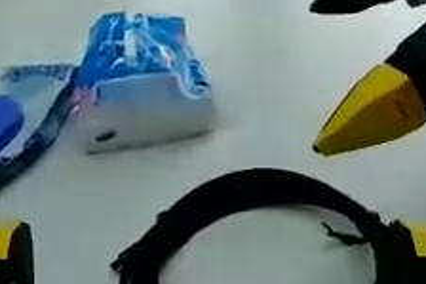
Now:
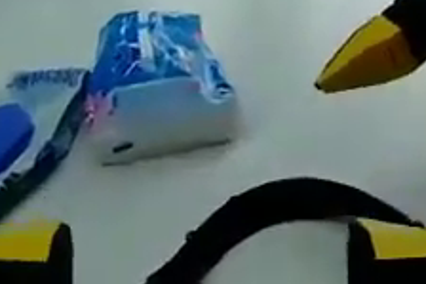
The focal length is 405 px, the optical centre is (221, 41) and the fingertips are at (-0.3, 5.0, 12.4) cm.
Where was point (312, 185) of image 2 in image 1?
[276, 175]
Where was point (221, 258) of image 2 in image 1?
[189, 239]
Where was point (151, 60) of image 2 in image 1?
[134, 56]
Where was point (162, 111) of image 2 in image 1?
[143, 104]
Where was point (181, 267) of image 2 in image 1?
[150, 246]
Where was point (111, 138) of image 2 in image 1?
[95, 127]
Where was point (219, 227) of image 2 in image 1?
[188, 210]
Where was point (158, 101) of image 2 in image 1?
[139, 94]
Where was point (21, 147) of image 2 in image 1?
[12, 134]
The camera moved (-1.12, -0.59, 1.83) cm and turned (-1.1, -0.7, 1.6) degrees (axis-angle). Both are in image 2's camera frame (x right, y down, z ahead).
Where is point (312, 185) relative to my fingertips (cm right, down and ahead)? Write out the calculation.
Match in image 1: (276, 175)
Lens distortion: too large to triangulate
Depth ≈ 20.4 cm
Right of the camera ≈ 4.9 cm
Down from the camera ≈ 7.8 cm
Offset = (right, down, depth) − fingertips = (4.9, 7.8, 20.4) − (-0.3, 5.0, 12.4) = (5.2, 2.8, 8.0) cm
Between the fingers? no
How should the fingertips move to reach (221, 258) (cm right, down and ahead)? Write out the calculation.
Match in image 1: (189, 239)
Lens distortion: too large to triangulate
Depth ≈ 18.1 cm
Right of the camera ≈ 0.0 cm
Down from the camera ≈ 10.8 cm
Offset = (right, down, depth) − fingertips = (0.0, 10.8, 18.1) − (-0.3, 5.0, 12.4) = (0.3, 5.8, 5.7) cm
Between the fingers? no
